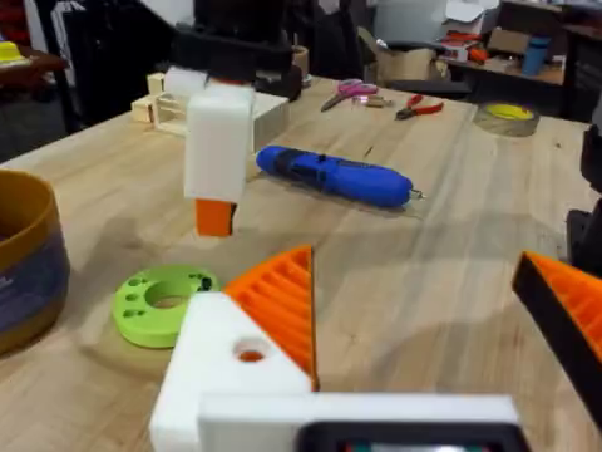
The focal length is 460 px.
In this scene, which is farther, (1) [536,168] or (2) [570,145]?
(2) [570,145]

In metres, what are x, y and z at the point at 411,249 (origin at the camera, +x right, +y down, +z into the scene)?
(0.119, 0.025, 0.486)

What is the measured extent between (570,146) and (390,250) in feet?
1.55

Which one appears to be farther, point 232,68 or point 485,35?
point 485,35

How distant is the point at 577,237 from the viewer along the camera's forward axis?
483mm

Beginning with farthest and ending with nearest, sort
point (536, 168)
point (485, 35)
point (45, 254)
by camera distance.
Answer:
1. point (485, 35)
2. point (536, 168)
3. point (45, 254)

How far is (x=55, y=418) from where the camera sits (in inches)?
12.01

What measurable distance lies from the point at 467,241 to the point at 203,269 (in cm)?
28.7

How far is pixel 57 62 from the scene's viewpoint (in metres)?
1.41

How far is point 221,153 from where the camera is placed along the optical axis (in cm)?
28.0

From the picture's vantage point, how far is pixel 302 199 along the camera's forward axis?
568mm

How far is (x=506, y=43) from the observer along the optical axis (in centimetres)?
241.3

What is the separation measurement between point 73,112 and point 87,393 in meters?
2.44

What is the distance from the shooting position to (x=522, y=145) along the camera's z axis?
2.460 ft

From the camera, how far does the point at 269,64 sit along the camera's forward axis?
9.95 inches

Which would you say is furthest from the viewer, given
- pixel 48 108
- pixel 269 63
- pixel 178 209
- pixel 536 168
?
pixel 48 108

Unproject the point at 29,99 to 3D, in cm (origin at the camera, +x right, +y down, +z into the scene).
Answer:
(-192.4, -89.3, 327.4)

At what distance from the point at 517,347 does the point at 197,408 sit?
33.7cm

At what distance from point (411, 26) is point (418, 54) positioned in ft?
2.85

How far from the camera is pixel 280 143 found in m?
0.71

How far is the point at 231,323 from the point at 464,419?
0.07 metres

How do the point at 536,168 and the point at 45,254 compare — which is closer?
the point at 45,254

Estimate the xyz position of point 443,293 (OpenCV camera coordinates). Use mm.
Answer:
(134, 63, 427)
